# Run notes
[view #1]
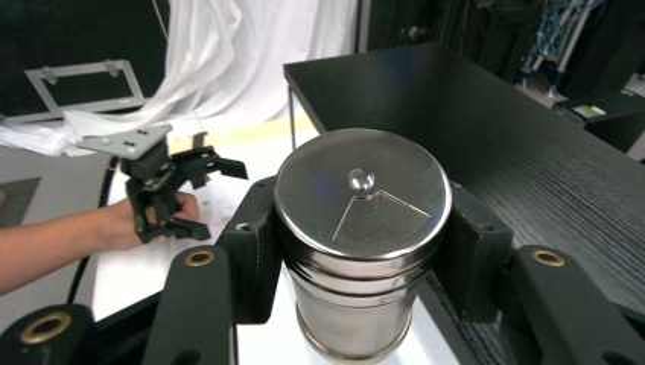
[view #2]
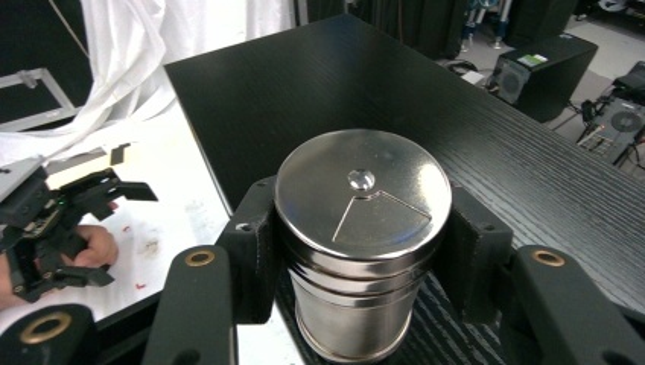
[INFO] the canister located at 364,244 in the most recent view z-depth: 0.07 metres
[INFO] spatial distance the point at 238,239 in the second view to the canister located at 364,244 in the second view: 0.03 metres
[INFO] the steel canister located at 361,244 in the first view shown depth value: 0.07 metres
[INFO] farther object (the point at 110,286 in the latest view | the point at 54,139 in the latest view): the point at 54,139 in the latest view
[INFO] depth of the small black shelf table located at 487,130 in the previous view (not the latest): 0.27 metres
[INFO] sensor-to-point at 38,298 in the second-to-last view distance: 1.14 metres
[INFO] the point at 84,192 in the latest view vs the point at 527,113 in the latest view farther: the point at 527,113 in the latest view
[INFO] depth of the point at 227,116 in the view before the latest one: 1.87 metres
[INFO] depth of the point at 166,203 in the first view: 0.38 metres
